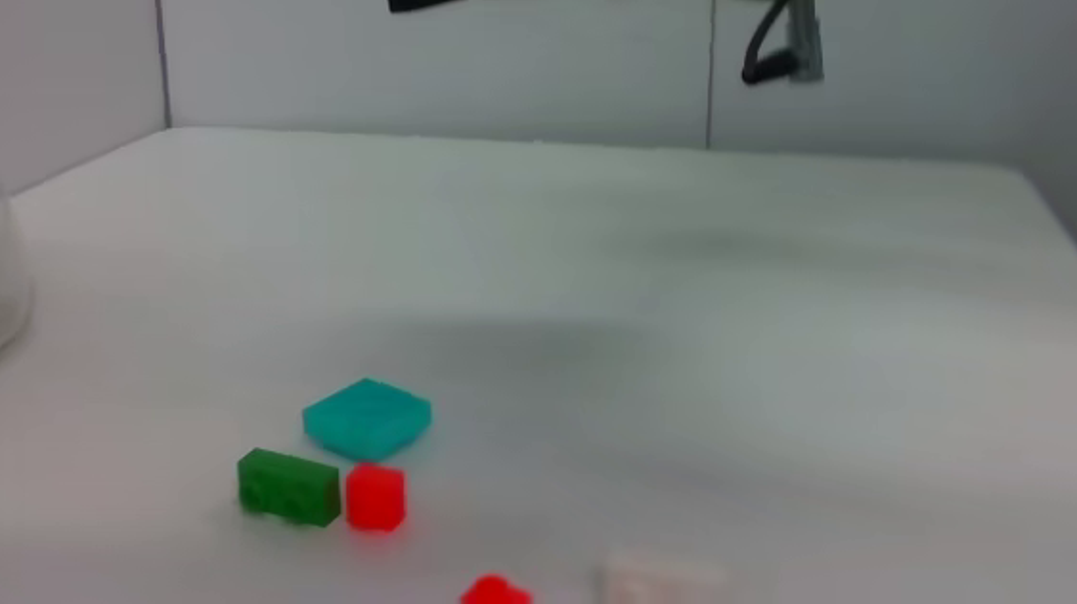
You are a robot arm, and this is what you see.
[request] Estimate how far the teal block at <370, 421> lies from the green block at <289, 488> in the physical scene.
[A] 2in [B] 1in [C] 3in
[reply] [A]
